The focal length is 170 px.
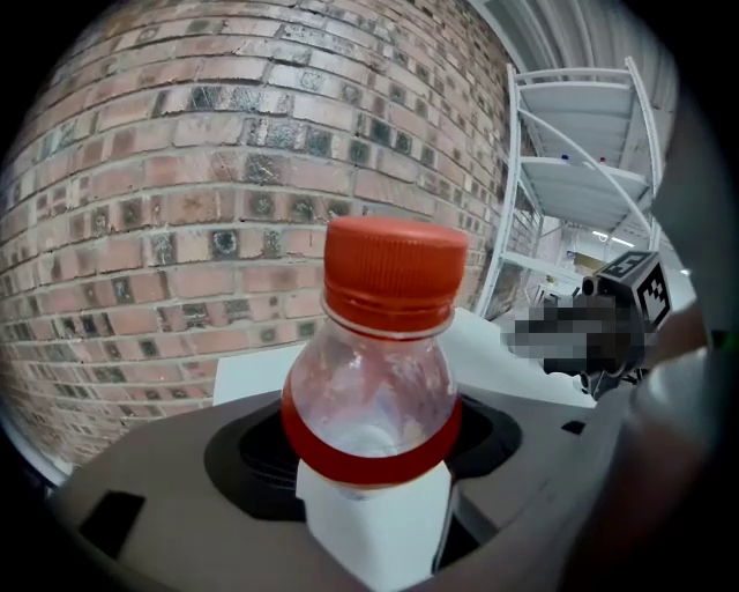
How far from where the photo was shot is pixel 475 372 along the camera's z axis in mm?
358

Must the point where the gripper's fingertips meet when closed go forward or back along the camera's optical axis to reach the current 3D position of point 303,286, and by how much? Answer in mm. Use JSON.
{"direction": "forward", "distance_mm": 212}

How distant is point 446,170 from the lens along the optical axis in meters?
0.401

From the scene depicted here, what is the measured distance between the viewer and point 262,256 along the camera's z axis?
0.869ft

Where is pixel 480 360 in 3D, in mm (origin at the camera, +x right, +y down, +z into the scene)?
(293, 175, 401)

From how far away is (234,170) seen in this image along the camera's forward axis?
0.193 meters

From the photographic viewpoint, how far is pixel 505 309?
1.153m

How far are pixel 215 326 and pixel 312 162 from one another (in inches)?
13.31

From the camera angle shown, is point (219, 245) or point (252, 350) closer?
point (219, 245)

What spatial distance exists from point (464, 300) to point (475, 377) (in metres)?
0.433

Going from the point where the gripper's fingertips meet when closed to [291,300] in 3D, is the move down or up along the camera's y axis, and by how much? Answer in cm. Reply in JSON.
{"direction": "up", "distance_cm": 4.2}

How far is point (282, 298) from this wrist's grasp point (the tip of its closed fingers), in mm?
267

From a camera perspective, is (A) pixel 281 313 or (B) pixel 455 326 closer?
(A) pixel 281 313

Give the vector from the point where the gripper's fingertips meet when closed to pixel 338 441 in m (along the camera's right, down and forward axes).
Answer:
(-0.020, 0.003, -0.055)

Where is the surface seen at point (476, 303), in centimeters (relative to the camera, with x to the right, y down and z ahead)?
(53.4, 4.8, 80.0)

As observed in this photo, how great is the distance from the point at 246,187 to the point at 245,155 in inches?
2.07

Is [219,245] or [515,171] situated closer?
[219,245]

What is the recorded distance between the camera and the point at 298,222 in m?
0.277

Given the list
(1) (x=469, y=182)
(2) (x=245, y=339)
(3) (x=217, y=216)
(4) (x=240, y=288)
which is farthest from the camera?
(1) (x=469, y=182)

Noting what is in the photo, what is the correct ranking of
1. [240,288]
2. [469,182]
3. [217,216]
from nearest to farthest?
[217,216] → [240,288] → [469,182]

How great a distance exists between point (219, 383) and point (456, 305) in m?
0.777

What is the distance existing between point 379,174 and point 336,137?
0.110 meters

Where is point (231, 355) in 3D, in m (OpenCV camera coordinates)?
(-0.277, 0.123, 0.286)

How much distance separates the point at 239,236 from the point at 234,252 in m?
0.027

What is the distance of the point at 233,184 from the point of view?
200mm

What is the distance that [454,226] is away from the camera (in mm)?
494

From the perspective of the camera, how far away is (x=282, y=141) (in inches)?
8.26
